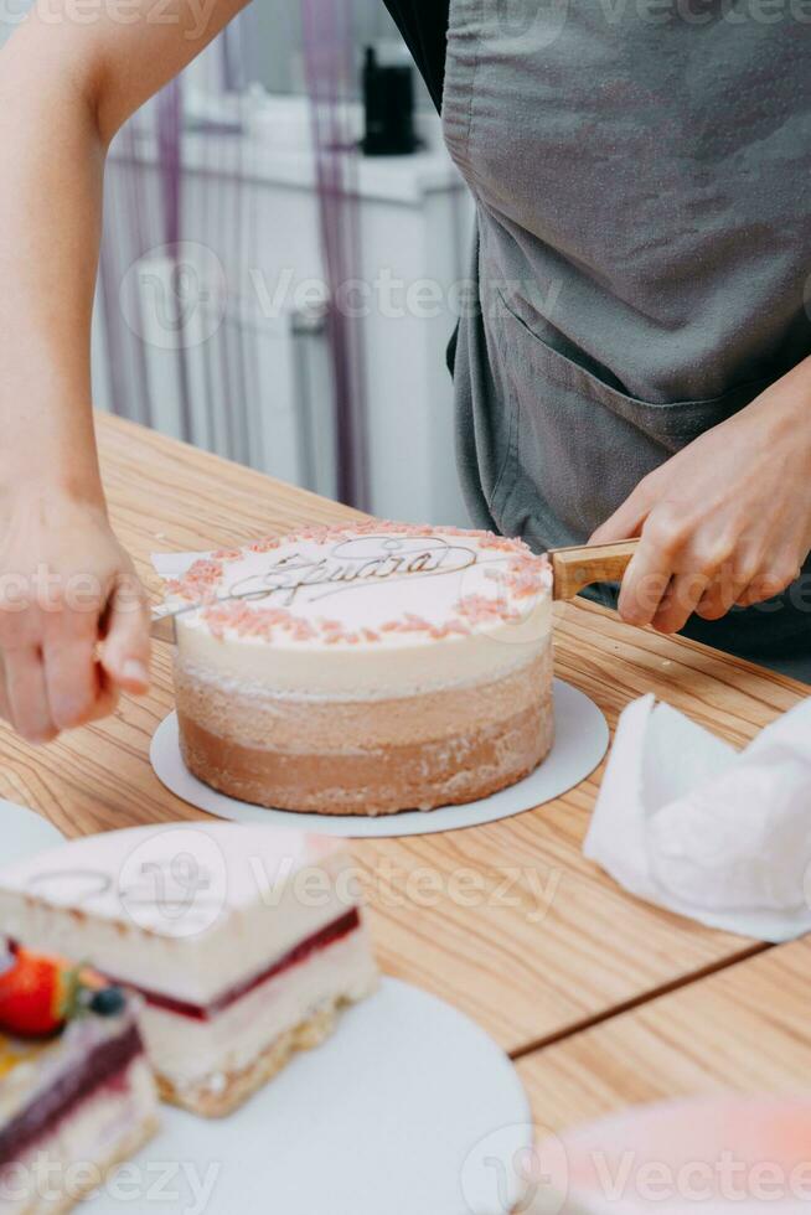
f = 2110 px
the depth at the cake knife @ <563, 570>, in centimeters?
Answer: 112.2 centimeters
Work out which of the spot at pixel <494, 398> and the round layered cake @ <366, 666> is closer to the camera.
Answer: The round layered cake @ <366, 666>
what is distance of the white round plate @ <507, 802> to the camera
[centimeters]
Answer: 104.4 centimeters
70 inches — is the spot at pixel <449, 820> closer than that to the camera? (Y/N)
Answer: Y
